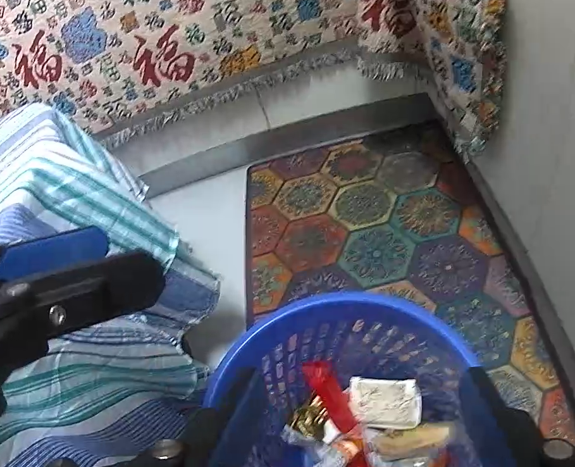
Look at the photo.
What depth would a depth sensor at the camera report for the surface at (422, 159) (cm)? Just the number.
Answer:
79
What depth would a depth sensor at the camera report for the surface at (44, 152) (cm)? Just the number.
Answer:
31
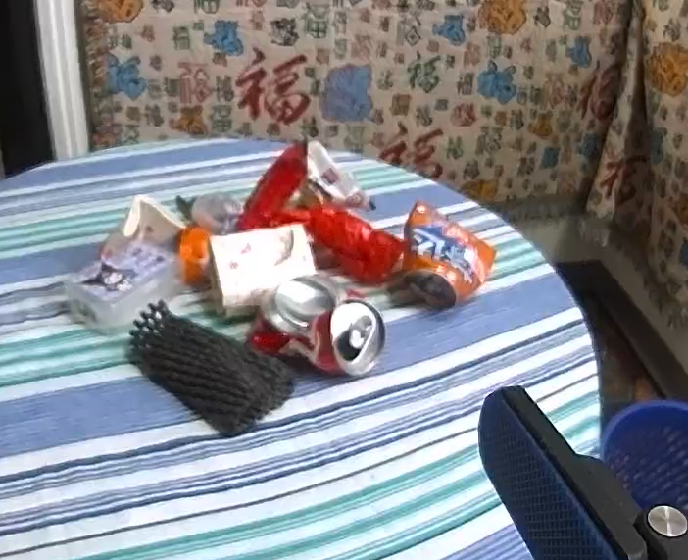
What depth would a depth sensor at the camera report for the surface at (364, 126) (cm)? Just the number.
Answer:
100
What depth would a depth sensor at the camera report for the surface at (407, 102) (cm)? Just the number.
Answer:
98
